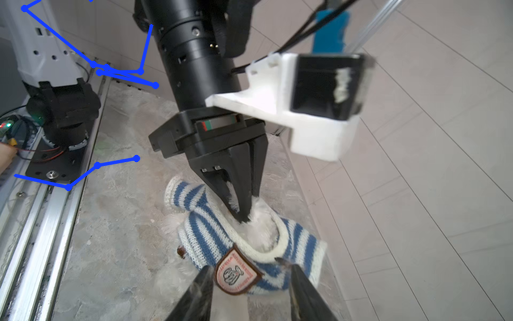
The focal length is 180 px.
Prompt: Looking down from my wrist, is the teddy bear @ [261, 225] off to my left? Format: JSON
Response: {"result": false}

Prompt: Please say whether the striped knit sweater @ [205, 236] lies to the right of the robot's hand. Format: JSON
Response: {"result": false}

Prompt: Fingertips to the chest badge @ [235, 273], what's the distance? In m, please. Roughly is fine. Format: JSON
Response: {"result_m": 0.05}

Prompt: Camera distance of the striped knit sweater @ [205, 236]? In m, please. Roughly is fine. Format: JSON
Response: {"result_m": 0.16}

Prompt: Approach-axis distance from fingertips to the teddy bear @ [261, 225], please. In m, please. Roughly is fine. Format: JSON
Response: {"result_m": 0.06}

